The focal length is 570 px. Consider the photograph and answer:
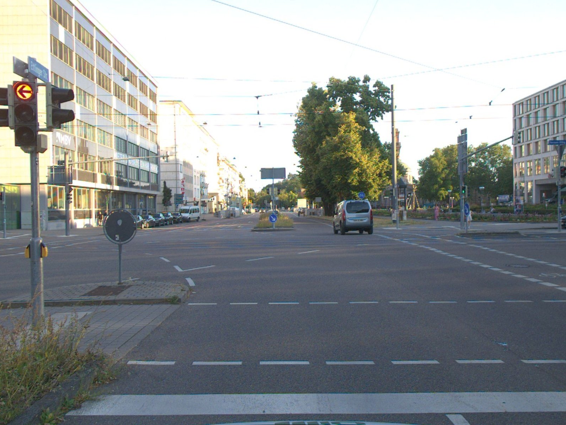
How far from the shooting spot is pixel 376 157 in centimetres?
6061

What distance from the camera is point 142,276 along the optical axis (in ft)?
46.6

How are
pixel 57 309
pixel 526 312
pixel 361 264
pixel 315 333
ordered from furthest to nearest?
pixel 361 264, pixel 57 309, pixel 526 312, pixel 315 333

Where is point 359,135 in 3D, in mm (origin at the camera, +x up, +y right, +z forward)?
(8215, 8531, 63502)

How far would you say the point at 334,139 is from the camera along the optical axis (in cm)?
5967

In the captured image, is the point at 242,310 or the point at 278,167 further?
the point at 278,167

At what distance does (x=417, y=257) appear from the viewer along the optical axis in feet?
57.8

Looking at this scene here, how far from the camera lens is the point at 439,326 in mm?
7771

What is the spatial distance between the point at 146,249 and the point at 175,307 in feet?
47.4

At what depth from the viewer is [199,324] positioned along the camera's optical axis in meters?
7.98

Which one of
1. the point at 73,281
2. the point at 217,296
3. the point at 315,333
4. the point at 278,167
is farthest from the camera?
the point at 278,167

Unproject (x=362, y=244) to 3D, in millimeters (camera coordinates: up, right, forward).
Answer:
(-1231, 3204, 22951)

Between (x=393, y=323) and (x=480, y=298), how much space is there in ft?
9.84

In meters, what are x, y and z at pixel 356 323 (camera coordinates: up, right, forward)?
(-1.49, 1.04, 8.06)

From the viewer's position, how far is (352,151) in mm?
57688

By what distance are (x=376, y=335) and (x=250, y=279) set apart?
600 centimetres

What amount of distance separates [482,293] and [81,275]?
966cm

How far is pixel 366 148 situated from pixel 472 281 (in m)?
57.6

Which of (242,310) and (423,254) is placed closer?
(242,310)

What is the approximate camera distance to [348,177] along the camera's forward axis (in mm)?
57607

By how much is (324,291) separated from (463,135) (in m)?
35.4

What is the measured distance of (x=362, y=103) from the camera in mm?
66813

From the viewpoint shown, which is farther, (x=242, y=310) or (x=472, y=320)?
(x=242, y=310)
